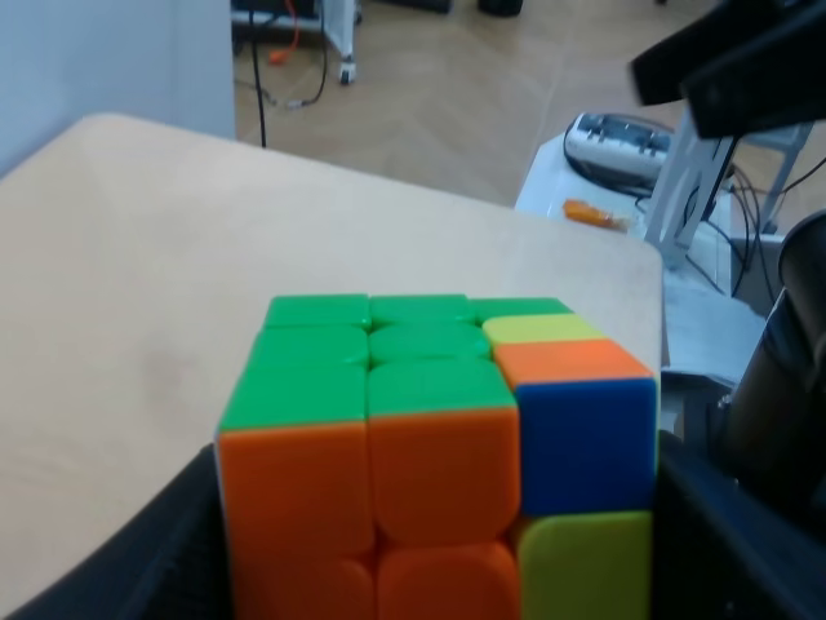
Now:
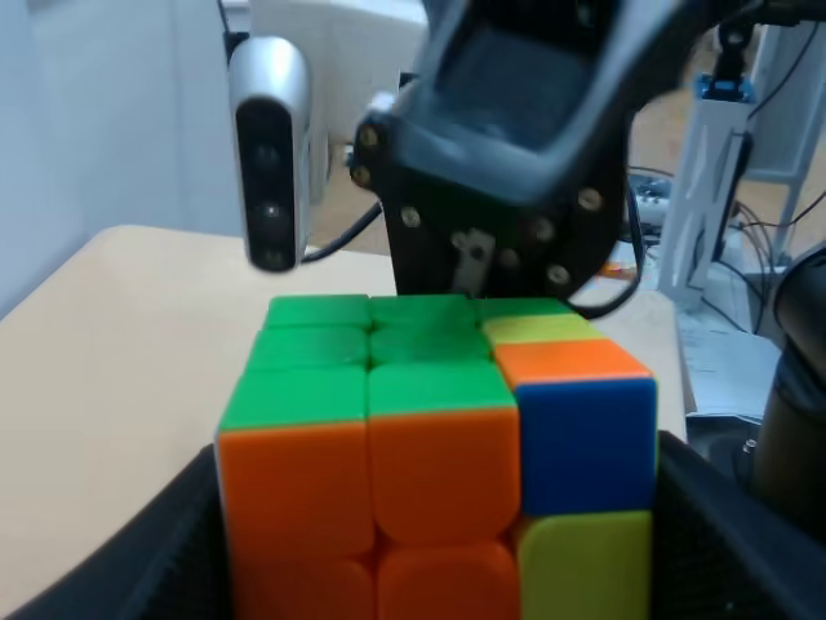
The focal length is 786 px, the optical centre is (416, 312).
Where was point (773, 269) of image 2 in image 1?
[758, 236]
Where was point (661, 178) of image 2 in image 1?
[660, 132]
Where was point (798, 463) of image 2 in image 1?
[775, 424]
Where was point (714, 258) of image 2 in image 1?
[703, 218]
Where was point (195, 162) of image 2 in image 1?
[186, 58]
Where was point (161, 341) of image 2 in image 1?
[140, 239]
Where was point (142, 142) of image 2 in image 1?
[133, 30]
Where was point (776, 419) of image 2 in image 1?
[761, 381]
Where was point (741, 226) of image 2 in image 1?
[733, 190]
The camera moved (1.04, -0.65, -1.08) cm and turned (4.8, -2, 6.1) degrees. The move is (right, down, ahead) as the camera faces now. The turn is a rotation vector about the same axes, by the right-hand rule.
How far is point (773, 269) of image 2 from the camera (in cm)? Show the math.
Same point in image 1: (758, 236)
Lens distortion: small
With the camera's turn undone = (758, 236) rotated by (-4.8, 2, -6.1) degrees = (782, 264)
Parallax in x = 782 - 773 = 9 px, too small to triangulate
Estimated depth ≈ 126.4 cm
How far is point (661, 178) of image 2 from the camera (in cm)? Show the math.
Same point in image 1: (660, 132)
Lens distortion: small
With the camera's turn undone = (660, 132) rotated by (-4.8, 2, -6.1) degrees = (669, 172)
Parallax in x = 669 - 661 = 8 px, too small to triangulate
Estimated depth ≈ 131.0 cm
